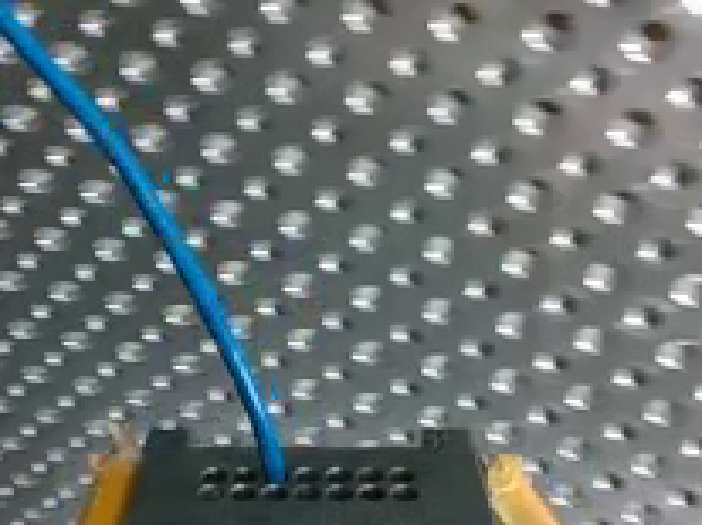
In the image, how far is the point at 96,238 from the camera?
30.0 centimetres

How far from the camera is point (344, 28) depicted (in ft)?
0.786

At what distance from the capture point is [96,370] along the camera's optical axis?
0.336 m

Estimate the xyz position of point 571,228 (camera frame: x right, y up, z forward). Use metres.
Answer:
(0.053, 0.008, 0.251)

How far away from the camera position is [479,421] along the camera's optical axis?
0.296 metres

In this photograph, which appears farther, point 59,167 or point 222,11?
point 59,167

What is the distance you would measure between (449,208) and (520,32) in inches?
1.91

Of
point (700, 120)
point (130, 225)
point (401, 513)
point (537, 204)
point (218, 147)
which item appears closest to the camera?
point (401, 513)

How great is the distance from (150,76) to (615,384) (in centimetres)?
14.6

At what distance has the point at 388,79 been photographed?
24.3 cm

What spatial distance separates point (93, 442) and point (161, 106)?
0.484ft

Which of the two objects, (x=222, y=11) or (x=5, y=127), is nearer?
(x=222, y=11)

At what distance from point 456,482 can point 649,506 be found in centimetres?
20.0

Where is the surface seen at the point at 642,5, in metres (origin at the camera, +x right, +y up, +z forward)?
(0.059, 0.052, 0.217)

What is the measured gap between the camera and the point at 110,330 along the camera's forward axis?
0.322m

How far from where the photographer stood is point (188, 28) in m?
0.251

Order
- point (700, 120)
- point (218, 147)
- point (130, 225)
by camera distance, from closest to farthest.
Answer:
point (700, 120)
point (218, 147)
point (130, 225)

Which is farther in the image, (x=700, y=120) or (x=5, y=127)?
(x=5, y=127)

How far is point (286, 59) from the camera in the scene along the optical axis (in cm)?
24.8

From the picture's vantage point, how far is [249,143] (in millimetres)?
265

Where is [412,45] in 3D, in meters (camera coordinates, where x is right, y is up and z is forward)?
(0.014, 0.049, 0.237)

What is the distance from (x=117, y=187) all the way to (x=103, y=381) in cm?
8.1

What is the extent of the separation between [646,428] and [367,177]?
0.335 feet
